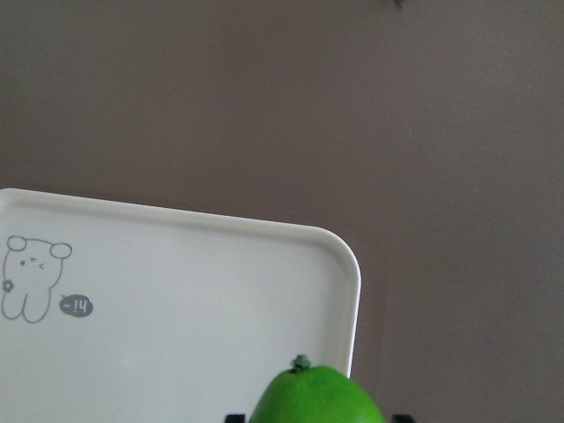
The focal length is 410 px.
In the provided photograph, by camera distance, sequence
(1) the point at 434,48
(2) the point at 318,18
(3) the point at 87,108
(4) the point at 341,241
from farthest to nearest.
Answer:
(3) the point at 87,108 → (2) the point at 318,18 → (1) the point at 434,48 → (4) the point at 341,241

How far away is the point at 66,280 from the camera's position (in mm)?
308

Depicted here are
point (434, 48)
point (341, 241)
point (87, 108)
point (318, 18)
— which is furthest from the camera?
point (87, 108)

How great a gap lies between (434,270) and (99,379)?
242 millimetres

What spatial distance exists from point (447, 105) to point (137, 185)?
233mm

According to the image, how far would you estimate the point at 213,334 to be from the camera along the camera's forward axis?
0.278m

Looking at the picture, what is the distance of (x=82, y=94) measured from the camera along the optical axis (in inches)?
13.37

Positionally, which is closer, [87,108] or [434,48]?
[434,48]

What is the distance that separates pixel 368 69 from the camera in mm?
295

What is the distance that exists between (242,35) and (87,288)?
22.7cm

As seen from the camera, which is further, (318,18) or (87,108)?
(87,108)

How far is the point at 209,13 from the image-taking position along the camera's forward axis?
1.083 feet

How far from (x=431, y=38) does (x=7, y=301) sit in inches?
14.72

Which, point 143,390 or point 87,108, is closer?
point 143,390

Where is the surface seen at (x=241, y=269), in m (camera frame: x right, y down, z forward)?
(-0.029, 0.041, 0.283)

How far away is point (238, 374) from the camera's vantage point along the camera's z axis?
0.270 m

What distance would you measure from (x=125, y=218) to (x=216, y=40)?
156 mm

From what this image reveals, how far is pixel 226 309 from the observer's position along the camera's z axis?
0.280 m

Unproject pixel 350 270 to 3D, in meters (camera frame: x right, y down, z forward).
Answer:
(0.043, 0.039, 0.264)

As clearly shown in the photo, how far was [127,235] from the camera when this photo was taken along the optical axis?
305mm

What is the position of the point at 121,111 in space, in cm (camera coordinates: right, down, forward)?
(-13.1, -8.0, 32.9)

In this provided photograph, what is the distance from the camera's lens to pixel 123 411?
0.280m

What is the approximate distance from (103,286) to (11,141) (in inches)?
6.17
